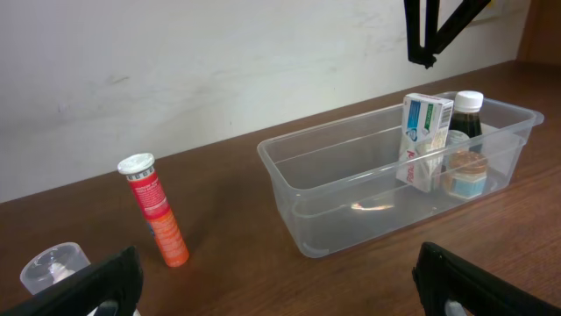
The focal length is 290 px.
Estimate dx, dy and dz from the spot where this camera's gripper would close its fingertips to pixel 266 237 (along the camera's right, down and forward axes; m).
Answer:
(-0.017, 0.064, 0.261)

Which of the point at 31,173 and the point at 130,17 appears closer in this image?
the point at 130,17

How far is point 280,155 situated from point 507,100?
1.869 ft

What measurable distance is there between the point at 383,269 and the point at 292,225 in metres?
0.104

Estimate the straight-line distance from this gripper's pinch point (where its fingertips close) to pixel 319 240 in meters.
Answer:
0.215

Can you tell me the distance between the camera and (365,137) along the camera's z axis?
1.331 ft

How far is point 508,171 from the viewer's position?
360 millimetres

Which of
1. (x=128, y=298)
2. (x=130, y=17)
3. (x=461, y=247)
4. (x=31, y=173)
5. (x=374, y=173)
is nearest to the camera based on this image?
(x=128, y=298)

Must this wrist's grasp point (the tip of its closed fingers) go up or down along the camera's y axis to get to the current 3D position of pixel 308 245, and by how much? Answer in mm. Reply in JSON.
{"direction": "down", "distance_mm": 58}

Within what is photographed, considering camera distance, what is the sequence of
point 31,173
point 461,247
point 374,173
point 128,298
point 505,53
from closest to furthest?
point 128,298
point 374,173
point 461,247
point 31,173
point 505,53

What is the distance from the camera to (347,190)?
278 mm

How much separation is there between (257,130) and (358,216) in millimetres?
421

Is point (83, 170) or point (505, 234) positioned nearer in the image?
point (505, 234)

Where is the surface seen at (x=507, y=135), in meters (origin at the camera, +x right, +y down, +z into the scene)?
(0.261, -0.027, 0.326)

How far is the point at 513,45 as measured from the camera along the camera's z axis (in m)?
0.887

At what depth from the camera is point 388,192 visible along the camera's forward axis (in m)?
0.300

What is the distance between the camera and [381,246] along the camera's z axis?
1.040 ft

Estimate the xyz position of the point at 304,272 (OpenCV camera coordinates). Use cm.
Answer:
(2.5, 12.1, 30.2)

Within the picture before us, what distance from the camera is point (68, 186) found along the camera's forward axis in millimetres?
563

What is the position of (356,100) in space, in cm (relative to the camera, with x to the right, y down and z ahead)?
(19.8, -15.4, 75.2)

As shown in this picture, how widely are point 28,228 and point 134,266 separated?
1.685 feet

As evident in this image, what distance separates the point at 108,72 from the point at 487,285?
0.619 metres

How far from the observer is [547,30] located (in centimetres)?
81.5

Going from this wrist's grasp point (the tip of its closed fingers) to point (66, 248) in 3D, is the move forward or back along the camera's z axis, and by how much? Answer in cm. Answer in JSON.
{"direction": "forward", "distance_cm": 7.8}

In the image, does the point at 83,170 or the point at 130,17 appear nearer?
the point at 130,17

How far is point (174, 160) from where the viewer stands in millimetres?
596

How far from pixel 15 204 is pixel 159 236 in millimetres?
425
